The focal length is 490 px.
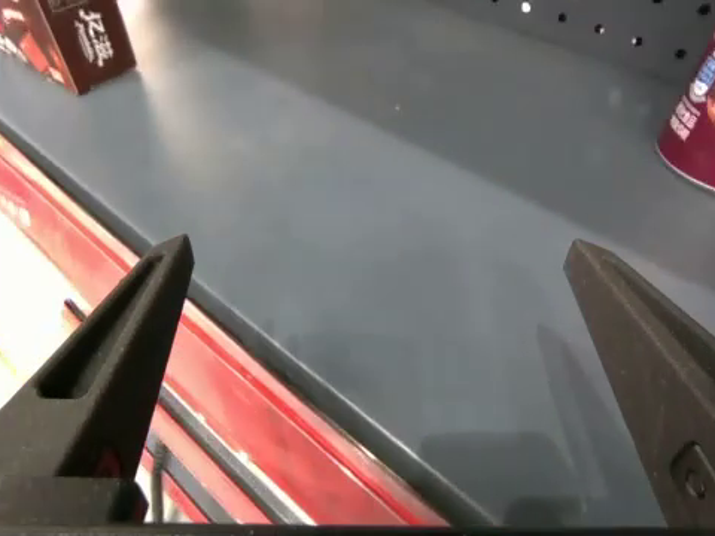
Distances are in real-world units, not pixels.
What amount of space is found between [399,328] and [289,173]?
108 mm

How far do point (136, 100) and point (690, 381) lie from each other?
31.3 centimetres

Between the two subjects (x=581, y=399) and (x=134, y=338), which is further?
(x=581, y=399)

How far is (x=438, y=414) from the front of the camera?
0.586ft

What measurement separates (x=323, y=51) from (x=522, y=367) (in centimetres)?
24.8

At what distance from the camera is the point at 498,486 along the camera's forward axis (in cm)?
16.4

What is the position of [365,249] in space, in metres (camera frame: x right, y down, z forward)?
(0.004, -0.009, 0.225)

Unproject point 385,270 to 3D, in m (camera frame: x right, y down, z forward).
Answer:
(0.012, 0.001, 0.218)

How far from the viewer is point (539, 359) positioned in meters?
0.19

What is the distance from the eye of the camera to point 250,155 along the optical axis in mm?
264

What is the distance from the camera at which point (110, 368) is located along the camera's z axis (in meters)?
0.08

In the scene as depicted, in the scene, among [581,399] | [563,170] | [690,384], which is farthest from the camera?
[563,170]

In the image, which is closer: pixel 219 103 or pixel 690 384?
pixel 690 384

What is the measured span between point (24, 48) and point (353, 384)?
0.31 meters

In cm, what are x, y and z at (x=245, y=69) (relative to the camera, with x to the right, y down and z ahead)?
(-7.4, -13.1, 31.6)

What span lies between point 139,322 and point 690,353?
0.335ft

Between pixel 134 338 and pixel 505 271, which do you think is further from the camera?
pixel 505 271

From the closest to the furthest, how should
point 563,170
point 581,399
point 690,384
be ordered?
point 690,384, point 581,399, point 563,170

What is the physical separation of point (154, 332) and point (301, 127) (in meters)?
0.20

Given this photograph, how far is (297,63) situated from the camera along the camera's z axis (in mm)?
319

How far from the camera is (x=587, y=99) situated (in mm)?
296

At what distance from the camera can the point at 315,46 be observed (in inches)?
13.07

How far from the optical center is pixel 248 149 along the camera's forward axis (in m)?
0.27
